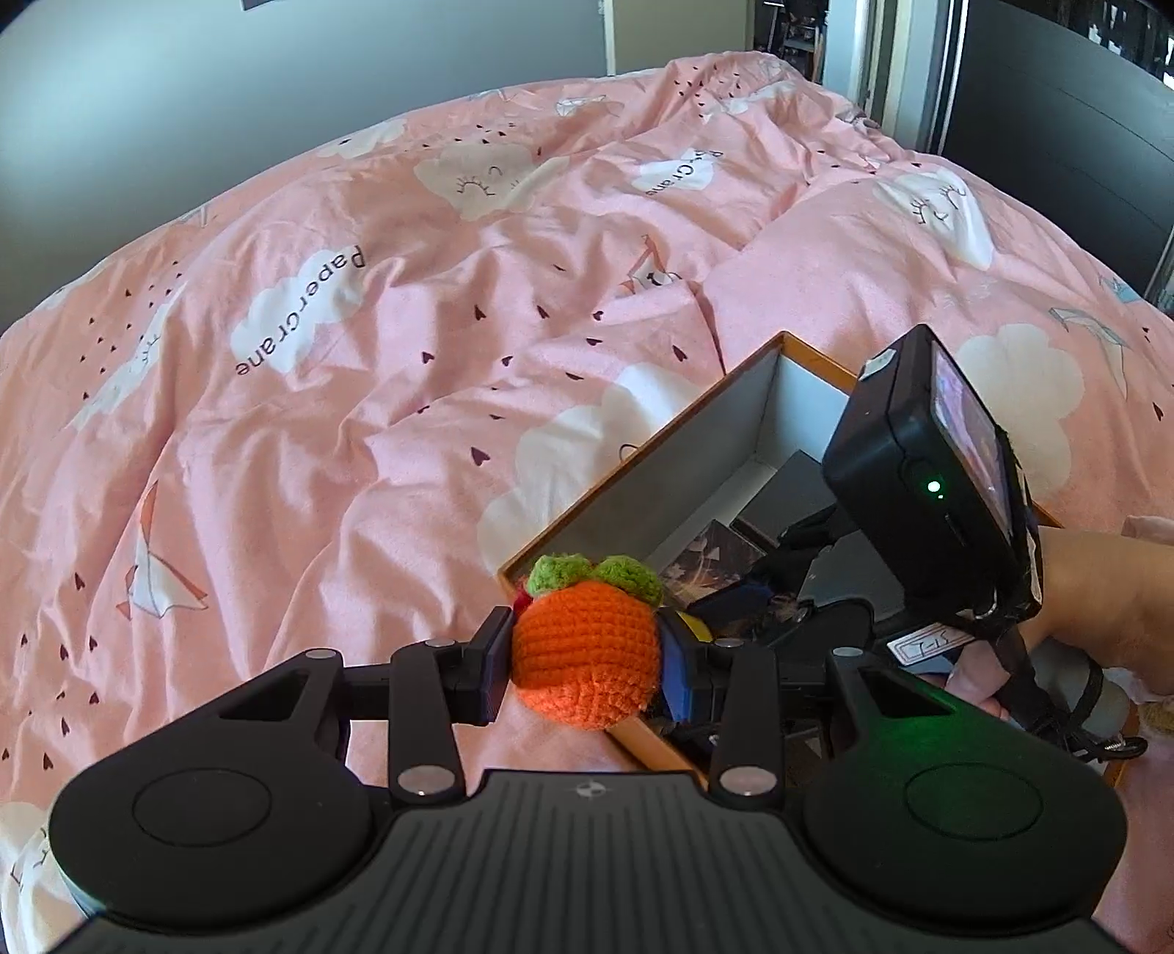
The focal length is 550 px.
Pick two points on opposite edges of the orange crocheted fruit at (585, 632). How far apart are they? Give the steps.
True size ~ 3.8 cm
Endpoints: (585, 580), (585, 728)
Apparent size = 728 - 580 = 148 px
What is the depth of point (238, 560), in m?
0.307
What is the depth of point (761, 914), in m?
0.039
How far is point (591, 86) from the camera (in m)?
0.862
